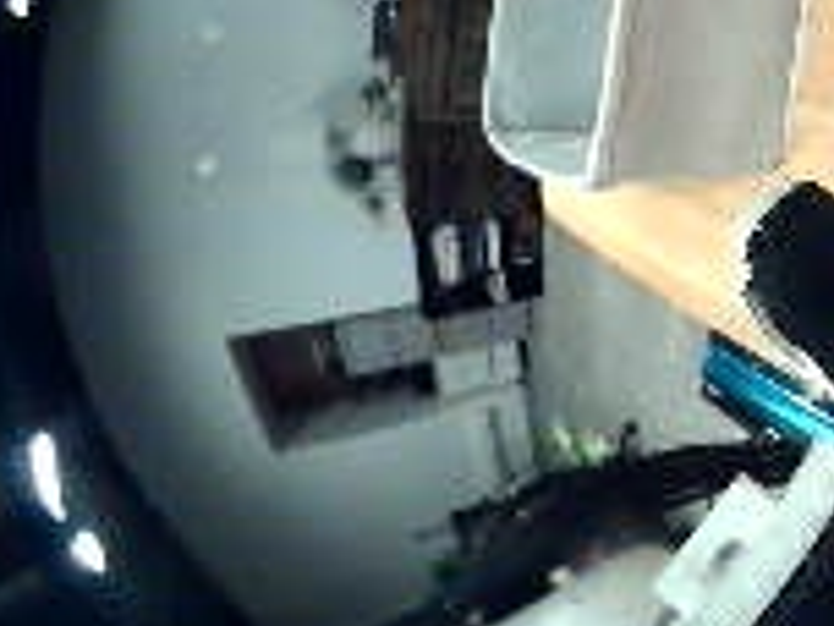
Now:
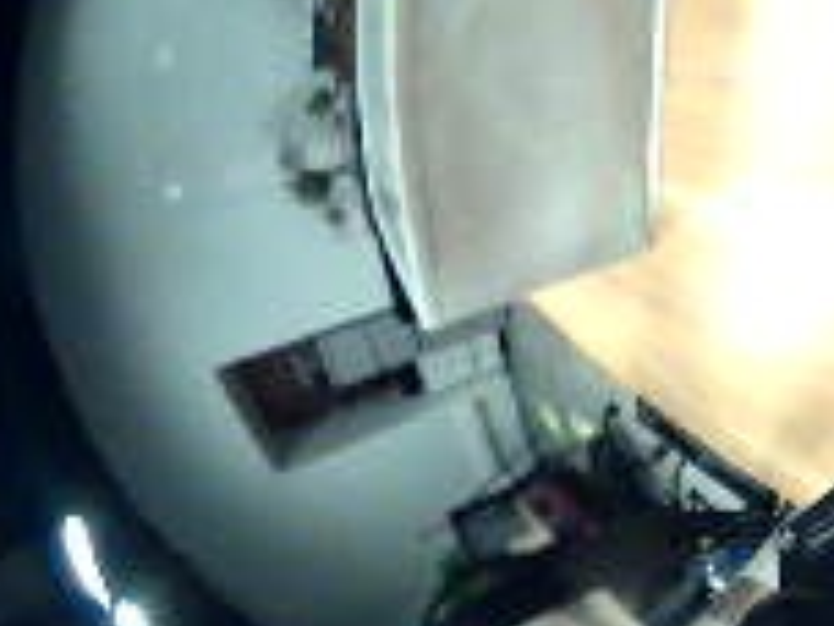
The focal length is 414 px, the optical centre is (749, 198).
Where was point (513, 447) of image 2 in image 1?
[521, 460]
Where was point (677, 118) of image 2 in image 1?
[819, 49]
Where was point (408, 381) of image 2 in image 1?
[422, 381]
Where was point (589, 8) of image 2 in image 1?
out of view
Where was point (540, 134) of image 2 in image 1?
[721, 28]
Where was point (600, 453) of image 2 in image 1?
[613, 472]
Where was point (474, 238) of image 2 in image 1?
[655, 101]
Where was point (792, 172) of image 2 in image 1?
out of view
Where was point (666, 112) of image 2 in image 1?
[807, 45]
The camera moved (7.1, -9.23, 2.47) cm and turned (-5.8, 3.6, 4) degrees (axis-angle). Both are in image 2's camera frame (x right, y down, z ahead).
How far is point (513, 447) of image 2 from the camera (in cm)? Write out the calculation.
In image 1: (521, 460)
Lens distortion: too large to triangulate
Estimated depth ≈ 324.7 cm
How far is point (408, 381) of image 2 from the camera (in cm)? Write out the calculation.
In image 1: (422, 381)
Lens distortion: too large to triangulate
Estimated depth ≈ 243.7 cm
